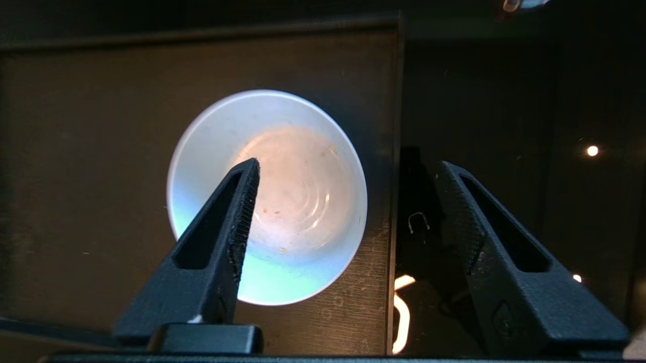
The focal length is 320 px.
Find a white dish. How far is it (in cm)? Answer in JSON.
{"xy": [265, 125], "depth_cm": 22.4}
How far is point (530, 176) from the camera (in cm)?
19.8
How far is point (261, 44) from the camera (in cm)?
23.4
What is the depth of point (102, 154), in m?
0.273
